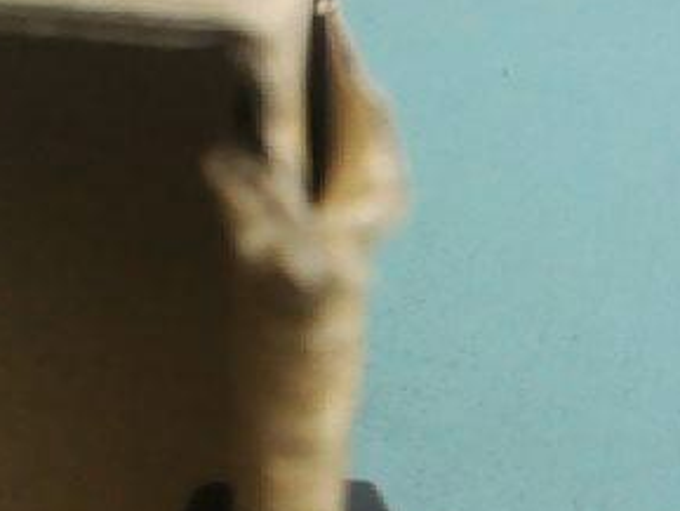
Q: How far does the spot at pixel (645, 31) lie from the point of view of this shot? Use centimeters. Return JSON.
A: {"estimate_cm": 54.9}
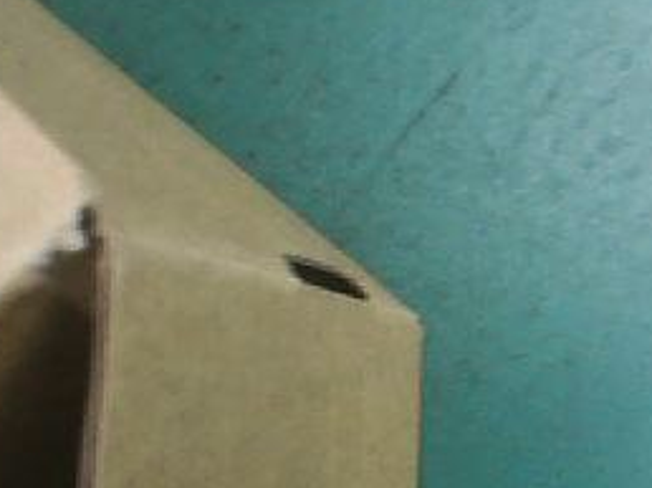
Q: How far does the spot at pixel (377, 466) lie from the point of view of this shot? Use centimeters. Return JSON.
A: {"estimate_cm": 21.6}
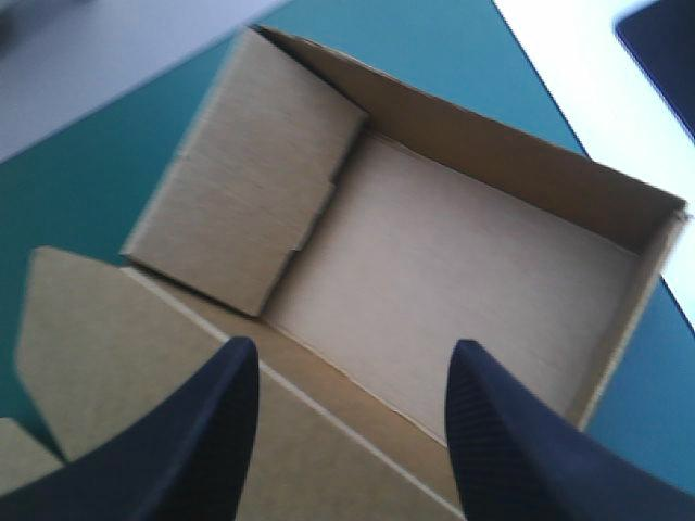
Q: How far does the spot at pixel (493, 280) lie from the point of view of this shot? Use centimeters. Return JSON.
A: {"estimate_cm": 38.2}
